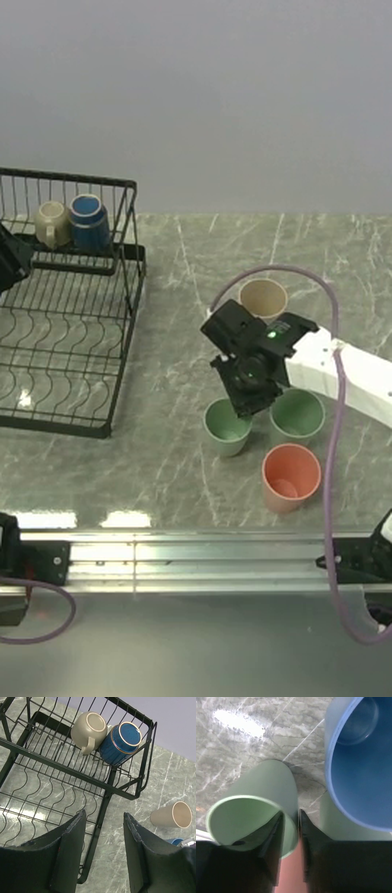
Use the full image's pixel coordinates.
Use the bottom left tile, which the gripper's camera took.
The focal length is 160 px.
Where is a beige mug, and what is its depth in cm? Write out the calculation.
Position in the image: (87, 731)
Edges: (78, 746), (100, 715)
Size in pixels = sqrt((100 - 78)^2 + (746 - 715)^2) = 38 px
Real size: about 7.3 cm
Distance = focal length * real size / size in pixels = 160 * 7.3 / 38 = 30.7 cm
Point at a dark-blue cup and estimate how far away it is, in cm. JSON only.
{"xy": [121, 742], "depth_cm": 28.6}
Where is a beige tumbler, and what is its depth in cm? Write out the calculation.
Position in the image: (171, 815)
Edges: (151, 812), (192, 815)
Size in pixels = sqrt((192 - 151)^2 + (815 - 812)^2) = 41 px
Real size: about 14.1 cm
Distance = focal length * real size / size in pixels = 160 * 14.1 / 41 = 55.0 cm
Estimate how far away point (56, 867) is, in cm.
7.3
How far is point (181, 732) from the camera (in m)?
0.636
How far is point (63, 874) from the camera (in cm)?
8.5
